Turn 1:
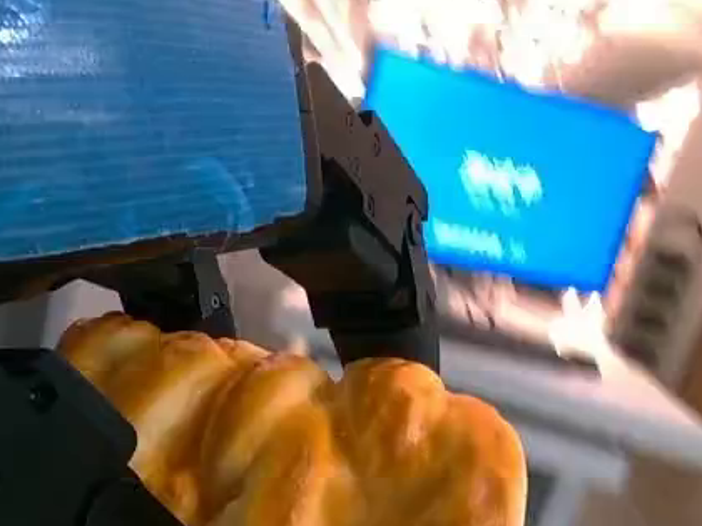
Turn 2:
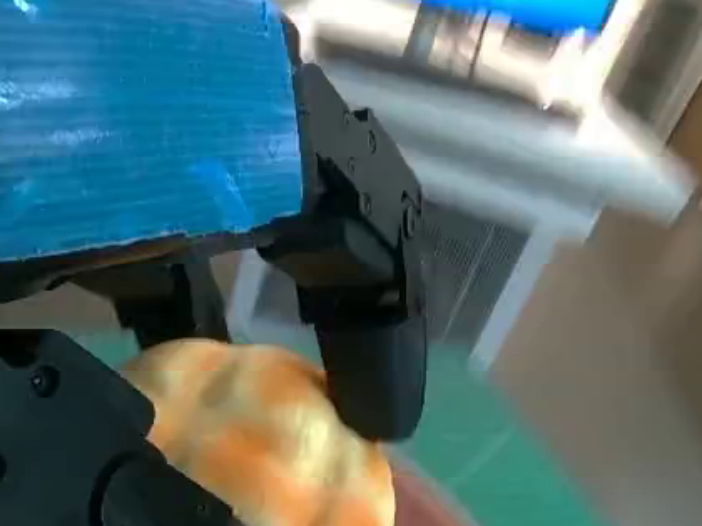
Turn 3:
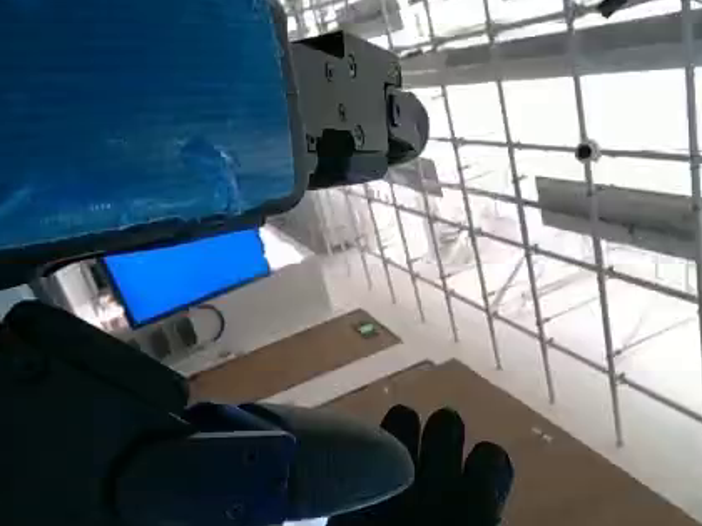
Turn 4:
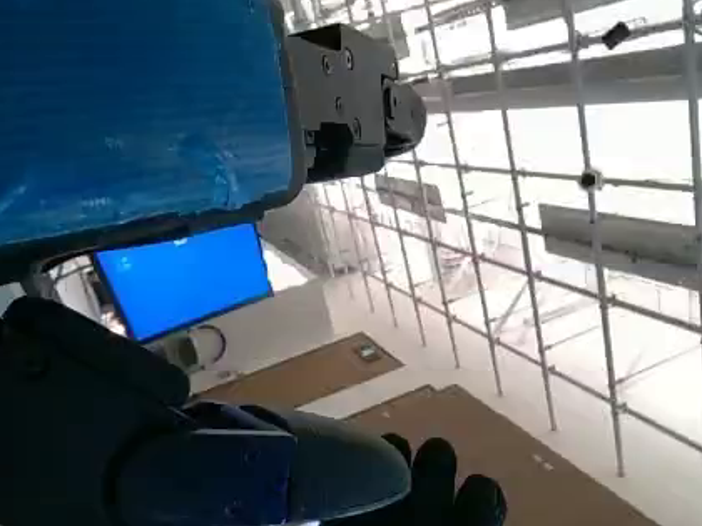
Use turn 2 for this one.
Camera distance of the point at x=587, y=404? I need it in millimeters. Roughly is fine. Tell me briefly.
About 1800 mm from the camera.
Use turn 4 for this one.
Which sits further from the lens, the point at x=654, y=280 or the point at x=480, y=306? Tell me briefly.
Farther: the point at x=480, y=306
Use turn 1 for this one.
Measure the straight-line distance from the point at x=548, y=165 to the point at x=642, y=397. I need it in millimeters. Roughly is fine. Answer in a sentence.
My estimate is 420 mm.
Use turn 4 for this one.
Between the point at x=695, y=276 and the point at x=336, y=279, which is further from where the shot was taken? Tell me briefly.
The point at x=336, y=279, by depth.
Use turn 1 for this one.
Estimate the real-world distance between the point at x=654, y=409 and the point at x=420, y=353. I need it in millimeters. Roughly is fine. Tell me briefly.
About 1038 mm apart.
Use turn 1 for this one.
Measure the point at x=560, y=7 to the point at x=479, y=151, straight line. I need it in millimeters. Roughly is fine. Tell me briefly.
Best guess: 3464 mm.
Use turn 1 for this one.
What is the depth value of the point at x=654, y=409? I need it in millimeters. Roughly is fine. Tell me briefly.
Depth: 1042 mm.
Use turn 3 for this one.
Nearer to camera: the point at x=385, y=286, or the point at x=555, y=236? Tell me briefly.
The point at x=555, y=236, by the look of it.
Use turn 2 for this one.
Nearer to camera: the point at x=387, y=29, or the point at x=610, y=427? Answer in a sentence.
The point at x=387, y=29 is nearer the lens.
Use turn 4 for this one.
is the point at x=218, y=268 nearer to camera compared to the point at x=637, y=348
Yes.
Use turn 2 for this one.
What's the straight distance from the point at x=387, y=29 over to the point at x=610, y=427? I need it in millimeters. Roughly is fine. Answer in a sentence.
The distance is about 1168 mm.
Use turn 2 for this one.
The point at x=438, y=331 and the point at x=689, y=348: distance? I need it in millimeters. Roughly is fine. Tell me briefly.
Approximately 1342 mm.
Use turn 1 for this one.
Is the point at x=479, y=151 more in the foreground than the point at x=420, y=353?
No.
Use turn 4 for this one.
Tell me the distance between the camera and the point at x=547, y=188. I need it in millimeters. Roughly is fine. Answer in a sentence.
I'd estimate 3515 mm.
